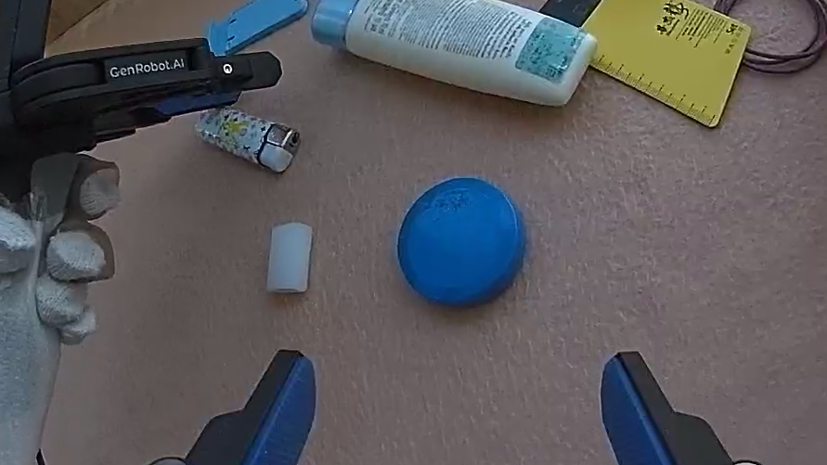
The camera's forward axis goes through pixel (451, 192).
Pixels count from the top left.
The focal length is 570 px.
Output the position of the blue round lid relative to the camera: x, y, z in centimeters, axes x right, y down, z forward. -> (0.2, 1.0, 21.2)
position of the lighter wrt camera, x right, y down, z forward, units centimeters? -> (-11.0, -4.2, 28.7)
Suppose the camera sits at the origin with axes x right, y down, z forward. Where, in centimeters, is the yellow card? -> (9.0, -6.6, 21.6)
